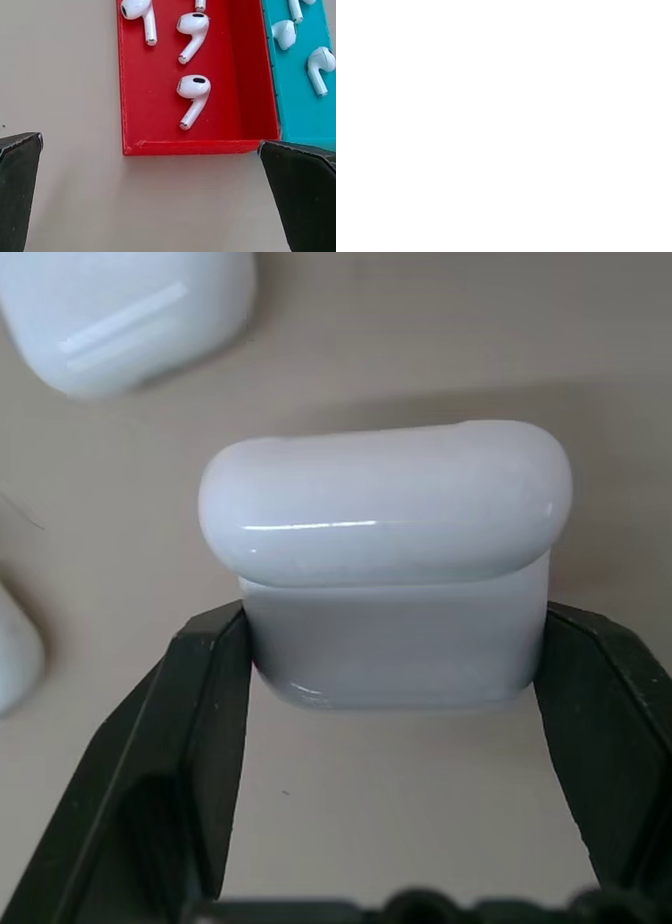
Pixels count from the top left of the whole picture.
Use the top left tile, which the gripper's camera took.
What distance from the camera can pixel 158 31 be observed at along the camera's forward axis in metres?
0.207

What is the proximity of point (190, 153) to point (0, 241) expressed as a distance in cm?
13.0

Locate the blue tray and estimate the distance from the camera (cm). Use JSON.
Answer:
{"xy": [293, 102], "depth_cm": 22.8}

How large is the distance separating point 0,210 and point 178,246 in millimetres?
128

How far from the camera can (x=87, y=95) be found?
18.5cm

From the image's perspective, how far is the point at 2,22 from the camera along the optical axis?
179 millimetres

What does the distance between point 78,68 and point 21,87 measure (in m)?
0.032

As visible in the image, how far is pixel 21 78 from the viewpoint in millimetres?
175

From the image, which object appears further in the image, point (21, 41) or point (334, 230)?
point (21, 41)

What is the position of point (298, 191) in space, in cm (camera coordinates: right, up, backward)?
(3.1, -1.6, -8.7)

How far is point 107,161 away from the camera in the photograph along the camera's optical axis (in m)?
0.180

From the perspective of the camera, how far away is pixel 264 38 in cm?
19.6

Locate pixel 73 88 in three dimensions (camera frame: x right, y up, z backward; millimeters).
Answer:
(-50, 20, -183)

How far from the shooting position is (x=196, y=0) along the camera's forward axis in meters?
0.216

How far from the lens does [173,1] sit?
0.215 metres

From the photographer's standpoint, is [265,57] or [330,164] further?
[265,57]

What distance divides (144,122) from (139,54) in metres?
0.040

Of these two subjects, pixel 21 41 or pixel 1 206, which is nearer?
pixel 1 206
